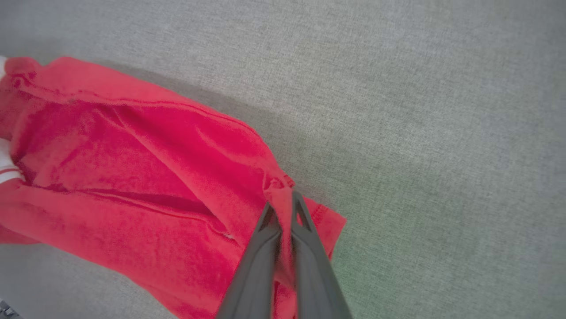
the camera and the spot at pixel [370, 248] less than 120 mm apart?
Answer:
no
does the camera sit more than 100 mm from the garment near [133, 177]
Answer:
yes
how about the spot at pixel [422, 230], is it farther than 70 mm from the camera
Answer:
yes
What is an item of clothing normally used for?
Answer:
Wearing on the body
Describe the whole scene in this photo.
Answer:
A gripper with dark grey fingers reaches in from the bottom and pinches part of a red piece of fabric that looks like a garment. The fabric lies bunched and folded across the left side of a plain grey-green surface, with something white at the far left edge. The right side of the surface is empty.
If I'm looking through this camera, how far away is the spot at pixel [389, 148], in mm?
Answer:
155
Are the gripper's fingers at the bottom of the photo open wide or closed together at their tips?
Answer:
Closed or nearly closed
